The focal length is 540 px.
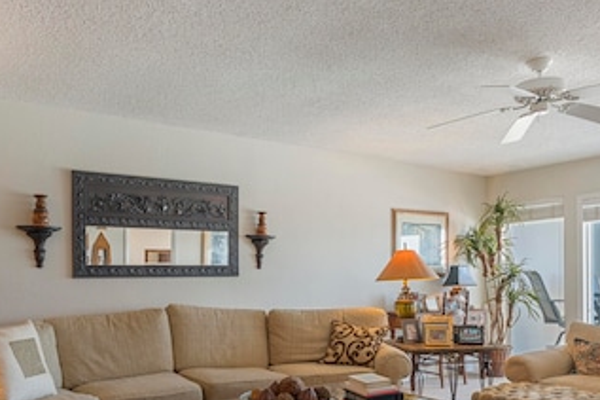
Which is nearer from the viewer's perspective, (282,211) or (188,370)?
(188,370)

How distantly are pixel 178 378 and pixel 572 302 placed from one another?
4.54m

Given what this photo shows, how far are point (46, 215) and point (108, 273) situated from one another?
0.62 m

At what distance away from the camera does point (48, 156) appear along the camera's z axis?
397 centimetres

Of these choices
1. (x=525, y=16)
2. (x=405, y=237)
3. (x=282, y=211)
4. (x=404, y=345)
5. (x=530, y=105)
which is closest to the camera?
(x=525, y=16)

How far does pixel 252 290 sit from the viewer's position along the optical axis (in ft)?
15.9

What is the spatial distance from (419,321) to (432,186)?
2.51 meters

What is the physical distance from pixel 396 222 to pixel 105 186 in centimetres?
315

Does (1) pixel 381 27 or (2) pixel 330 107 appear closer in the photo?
(1) pixel 381 27

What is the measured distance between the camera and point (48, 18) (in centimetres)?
273

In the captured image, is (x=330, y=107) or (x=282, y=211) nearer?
(x=330, y=107)

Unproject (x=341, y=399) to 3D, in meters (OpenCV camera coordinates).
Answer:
(0.22, 1.04, 2.71)

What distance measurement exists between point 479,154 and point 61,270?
4.18 m

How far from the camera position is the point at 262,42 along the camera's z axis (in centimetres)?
307

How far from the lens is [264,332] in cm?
442

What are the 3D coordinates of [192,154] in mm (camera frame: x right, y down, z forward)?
(-918, -362, 4647)

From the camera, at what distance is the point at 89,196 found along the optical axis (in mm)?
4078

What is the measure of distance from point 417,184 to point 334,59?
10.6 ft

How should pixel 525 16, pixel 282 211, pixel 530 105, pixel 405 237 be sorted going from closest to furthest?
pixel 525 16
pixel 530 105
pixel 282 211
pixel 405 237

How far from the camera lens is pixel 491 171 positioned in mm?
6727

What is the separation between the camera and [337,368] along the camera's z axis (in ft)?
13.1

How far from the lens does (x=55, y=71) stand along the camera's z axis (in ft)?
11.1

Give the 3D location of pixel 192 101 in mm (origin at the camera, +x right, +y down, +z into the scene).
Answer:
(-776, -679, 3983)
